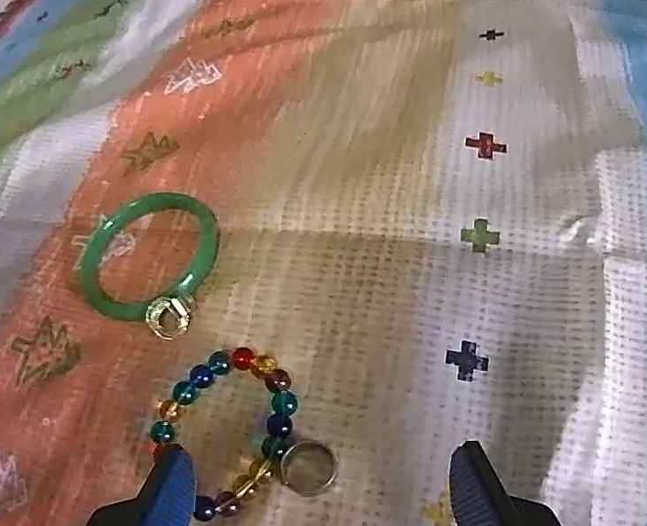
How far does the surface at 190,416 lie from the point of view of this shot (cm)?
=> approx. 21 centimeters
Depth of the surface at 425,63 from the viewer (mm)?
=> approx. 314 millimeters
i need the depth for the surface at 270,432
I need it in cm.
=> approx. 19 centimeters
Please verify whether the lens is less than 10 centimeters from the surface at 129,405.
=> no
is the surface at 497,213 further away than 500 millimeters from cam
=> no
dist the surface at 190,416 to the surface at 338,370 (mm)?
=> approx. 63 millimeters
